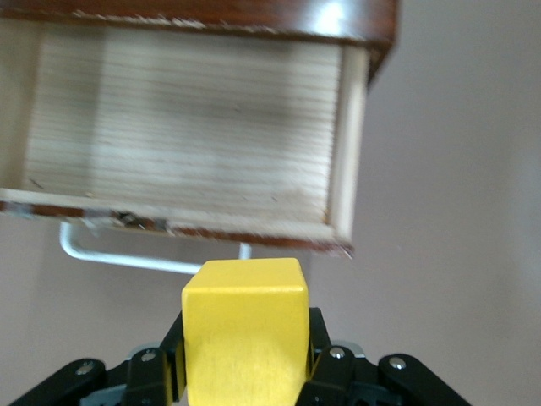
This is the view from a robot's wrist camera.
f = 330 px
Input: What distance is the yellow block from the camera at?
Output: 13 centimetres.
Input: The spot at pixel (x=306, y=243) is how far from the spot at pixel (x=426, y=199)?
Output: 25 centimetres.
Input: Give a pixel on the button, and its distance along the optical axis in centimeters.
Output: Not in view.
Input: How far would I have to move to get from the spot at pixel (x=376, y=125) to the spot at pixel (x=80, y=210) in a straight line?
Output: 36 centimetres.
